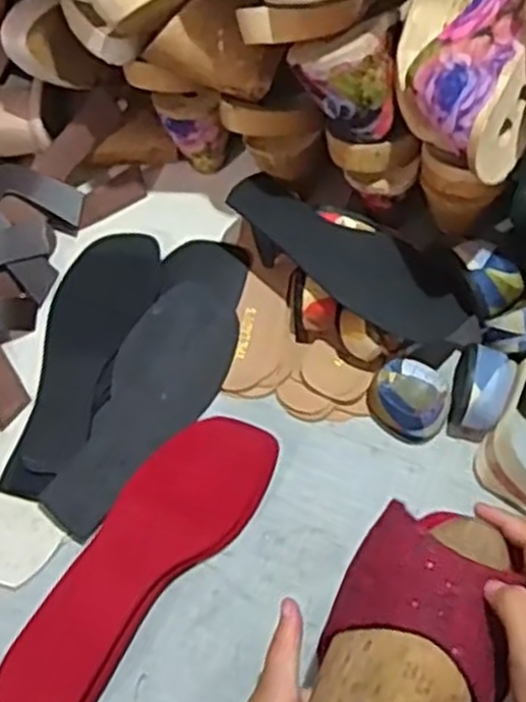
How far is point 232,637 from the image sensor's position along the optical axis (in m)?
0.572

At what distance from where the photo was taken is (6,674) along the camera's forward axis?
1.771ft

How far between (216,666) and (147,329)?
25.7cm

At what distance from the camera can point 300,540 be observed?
59.8cm

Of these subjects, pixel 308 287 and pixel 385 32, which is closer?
pixel 385 32

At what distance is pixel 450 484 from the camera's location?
602 millimetres

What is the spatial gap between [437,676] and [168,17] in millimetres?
457

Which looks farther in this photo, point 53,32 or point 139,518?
point 53,32

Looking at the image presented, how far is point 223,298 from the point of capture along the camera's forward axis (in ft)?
2.207

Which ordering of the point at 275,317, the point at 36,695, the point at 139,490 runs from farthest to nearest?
the point at 275,317, the point at 139,490, the point at 36,695

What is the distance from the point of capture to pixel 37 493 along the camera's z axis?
0.598m

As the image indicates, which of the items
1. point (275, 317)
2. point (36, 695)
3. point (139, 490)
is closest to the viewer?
point (36, 695)

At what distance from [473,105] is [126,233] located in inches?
12.99

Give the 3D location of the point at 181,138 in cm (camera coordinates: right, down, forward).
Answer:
(-6.7, -17.9, 68.4)

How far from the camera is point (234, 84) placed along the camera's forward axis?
604 millimetres

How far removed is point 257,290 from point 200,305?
4.8 cm

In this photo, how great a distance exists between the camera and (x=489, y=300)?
0.597 m

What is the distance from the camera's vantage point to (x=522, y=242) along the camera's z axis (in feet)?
2.064

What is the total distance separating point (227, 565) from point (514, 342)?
0.882 feet

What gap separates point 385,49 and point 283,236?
16.1 cm

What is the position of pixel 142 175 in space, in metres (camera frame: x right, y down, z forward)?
(-0.106, -0.158, 0.733)

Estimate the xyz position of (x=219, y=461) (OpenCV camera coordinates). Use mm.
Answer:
(-30, 78, 592)

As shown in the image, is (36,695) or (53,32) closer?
(36,695)
